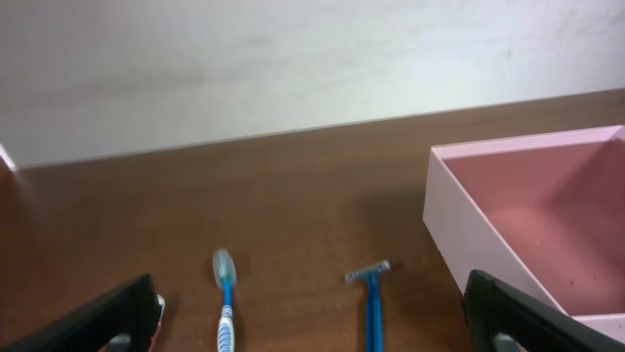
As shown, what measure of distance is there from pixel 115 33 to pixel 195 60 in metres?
0.129

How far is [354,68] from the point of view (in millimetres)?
574

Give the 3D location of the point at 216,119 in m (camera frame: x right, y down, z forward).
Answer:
(-0.184, -0.108, 0.603)

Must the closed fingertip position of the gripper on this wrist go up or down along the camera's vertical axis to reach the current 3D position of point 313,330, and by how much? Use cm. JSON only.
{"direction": "down", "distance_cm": 9.4}

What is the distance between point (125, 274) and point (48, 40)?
1.422ft

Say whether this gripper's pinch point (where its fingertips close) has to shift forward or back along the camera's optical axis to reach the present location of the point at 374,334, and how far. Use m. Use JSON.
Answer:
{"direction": "forward", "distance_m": 0.151}

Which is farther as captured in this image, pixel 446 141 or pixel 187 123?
pixel 187 123

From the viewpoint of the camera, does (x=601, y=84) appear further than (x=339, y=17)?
Yes

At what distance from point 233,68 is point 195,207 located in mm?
265

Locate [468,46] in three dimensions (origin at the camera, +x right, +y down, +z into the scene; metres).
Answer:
(0.280, -0.235, 0.569)

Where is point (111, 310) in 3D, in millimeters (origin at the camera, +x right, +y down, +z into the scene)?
(-47, 31, 74)

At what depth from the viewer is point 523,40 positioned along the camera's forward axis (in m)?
0.571

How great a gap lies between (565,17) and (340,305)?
2.103 feet

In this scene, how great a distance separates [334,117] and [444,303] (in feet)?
1.381

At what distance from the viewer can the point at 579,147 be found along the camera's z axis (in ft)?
1.038

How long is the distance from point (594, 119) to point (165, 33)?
0.730 meters

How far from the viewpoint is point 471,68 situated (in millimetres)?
590

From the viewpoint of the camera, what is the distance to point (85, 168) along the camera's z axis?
0.581 meters

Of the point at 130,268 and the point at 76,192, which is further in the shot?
the point at 76,192

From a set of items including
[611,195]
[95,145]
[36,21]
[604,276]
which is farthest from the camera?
[95,145]

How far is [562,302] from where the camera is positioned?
0.259m

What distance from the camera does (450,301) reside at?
0.889ft

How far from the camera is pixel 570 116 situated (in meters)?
0.547

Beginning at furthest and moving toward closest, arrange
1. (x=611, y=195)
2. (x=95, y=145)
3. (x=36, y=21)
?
(x=95, y=145), (x=36, y=21), (x=611, y=195)

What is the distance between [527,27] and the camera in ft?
1.837

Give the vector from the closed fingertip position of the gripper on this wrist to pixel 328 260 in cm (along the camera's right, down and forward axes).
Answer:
(1.7, 5.3, 23.2)

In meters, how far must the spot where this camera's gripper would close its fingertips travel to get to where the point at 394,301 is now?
0.210
